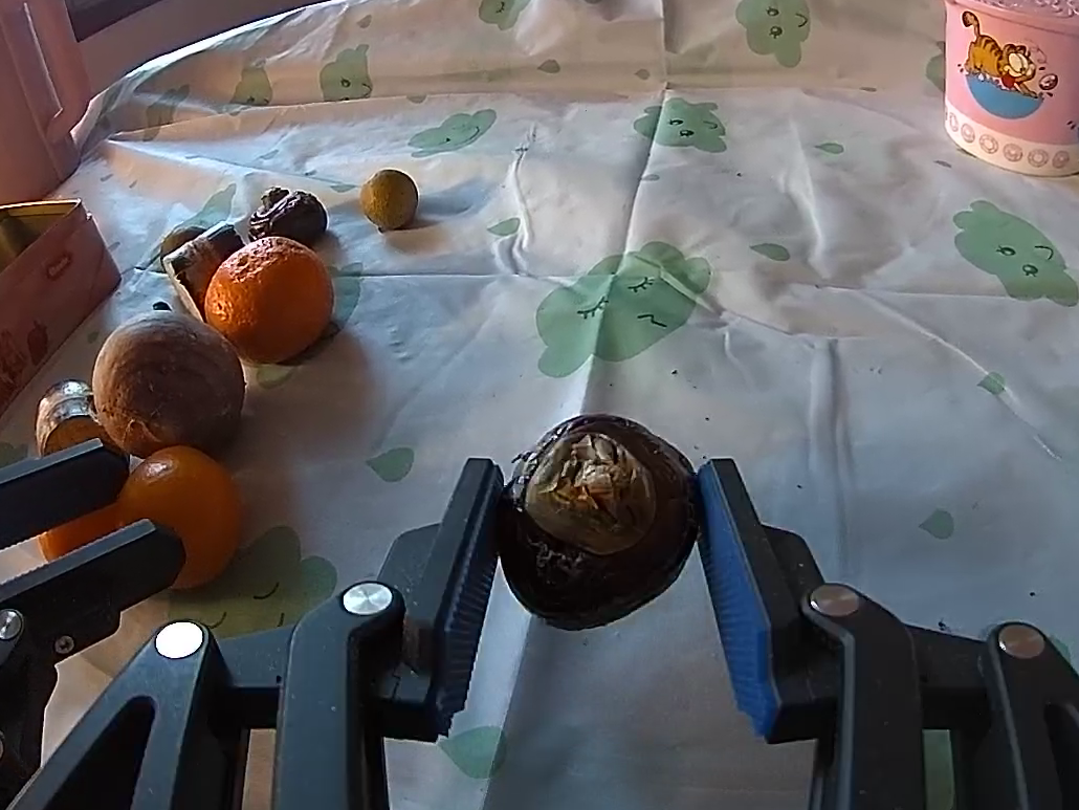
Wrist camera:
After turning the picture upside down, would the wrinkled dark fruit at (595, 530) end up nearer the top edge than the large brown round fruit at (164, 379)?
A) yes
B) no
A) yes
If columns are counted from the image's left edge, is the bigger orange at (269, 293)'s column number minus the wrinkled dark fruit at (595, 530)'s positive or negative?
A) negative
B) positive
A) negative
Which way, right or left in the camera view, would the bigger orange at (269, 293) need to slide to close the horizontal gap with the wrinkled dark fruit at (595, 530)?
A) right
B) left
A) right
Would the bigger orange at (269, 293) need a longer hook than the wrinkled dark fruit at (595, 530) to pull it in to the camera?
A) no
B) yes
B) yes
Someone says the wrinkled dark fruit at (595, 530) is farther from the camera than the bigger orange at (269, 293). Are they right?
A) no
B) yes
A) no
